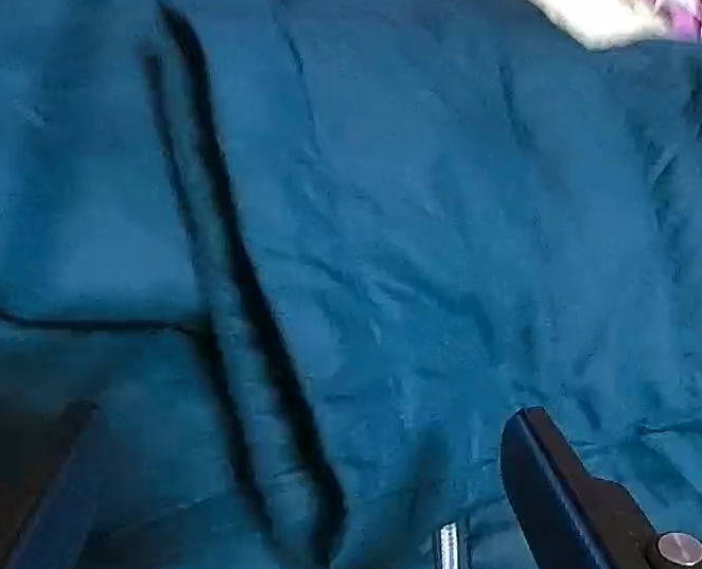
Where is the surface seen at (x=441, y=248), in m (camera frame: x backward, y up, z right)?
(-0.157, 0.009, 0.022)

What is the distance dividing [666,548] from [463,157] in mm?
118

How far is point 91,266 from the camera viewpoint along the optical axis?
138 mm

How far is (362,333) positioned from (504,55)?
4.41 inches

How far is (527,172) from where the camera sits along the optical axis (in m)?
0.184

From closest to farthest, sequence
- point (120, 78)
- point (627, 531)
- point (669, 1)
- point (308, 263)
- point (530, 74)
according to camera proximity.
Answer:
1. point (627, 531)
2. point (308, 263)
3. point (120, 78)
4. point (530, 74)
5. point (669, 1)

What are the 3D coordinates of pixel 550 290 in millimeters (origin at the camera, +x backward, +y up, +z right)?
(-178, -2, 56)

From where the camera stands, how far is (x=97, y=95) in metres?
0.158

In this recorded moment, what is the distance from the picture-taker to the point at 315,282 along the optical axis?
14.1cm

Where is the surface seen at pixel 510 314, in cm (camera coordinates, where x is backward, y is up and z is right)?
(-16.9, -0.8, 4.2)

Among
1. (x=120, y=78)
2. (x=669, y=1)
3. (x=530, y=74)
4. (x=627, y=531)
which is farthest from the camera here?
(x=669, y=1)

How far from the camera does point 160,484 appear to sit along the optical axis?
13.9 centimetres

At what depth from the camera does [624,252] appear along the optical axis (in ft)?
0.642

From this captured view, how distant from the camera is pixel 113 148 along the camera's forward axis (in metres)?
0.154

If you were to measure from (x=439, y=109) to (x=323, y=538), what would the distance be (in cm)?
11.5

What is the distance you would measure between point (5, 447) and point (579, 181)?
17.4 cm

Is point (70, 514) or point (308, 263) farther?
point (308, 263)

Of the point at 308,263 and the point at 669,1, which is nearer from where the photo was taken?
the point at 308,263

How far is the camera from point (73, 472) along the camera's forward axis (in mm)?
88

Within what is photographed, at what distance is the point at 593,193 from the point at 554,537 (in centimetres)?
13.2

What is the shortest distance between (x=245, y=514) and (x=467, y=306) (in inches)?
2.91

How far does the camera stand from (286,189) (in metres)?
0.144

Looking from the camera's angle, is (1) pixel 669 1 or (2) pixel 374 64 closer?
(2) pixel 374 64
